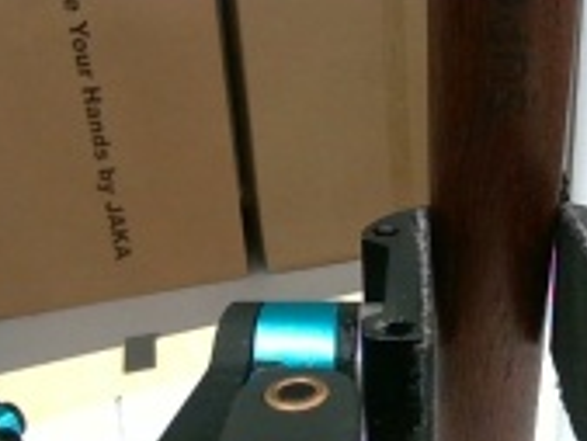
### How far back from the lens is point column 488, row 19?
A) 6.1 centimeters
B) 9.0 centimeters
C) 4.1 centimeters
B) 9.0 centimeters

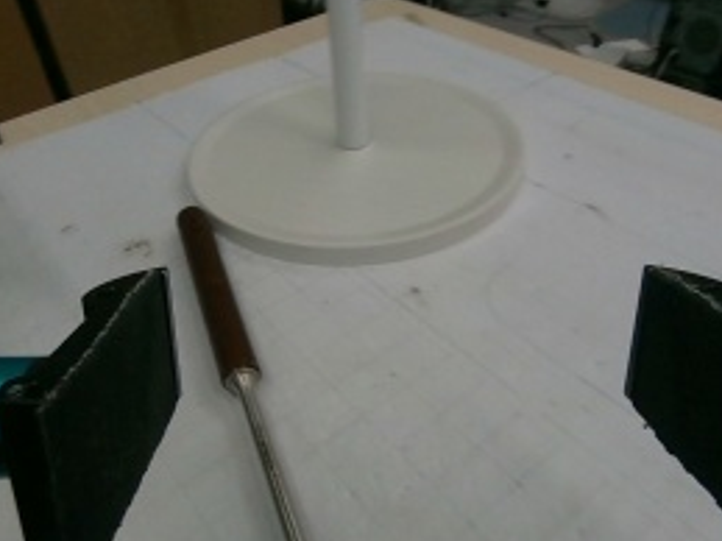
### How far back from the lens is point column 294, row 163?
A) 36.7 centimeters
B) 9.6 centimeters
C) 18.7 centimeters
A) 36.7 centimeters

